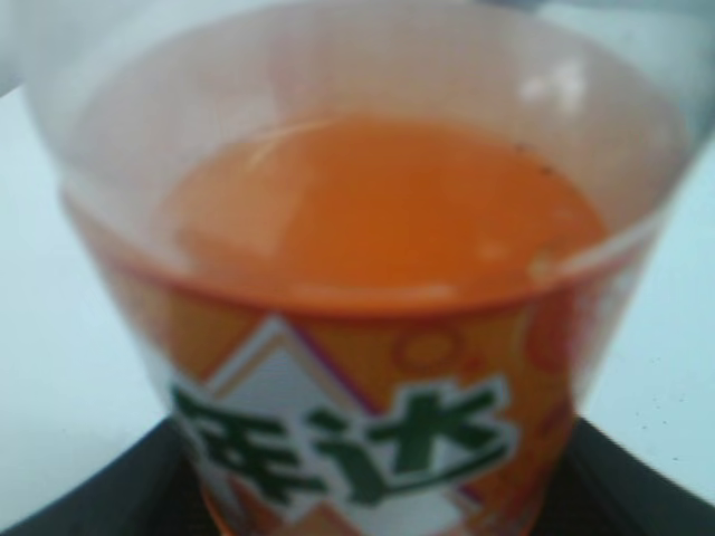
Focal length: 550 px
In camera coordinates, pixel 699,381 has a depth of 22.7 cm.
The depth of pixel 73,394 is 22.1 cm.
The vector from pixel 667,217 to pixel 99,274 has a length of 30.1 cm.
The distance from pixel 59,386 to pixel 695,476 is 24.3 cm.
Of pixel 70,176 and pixel 59,386, the one sitting further away is pixel 70,176.
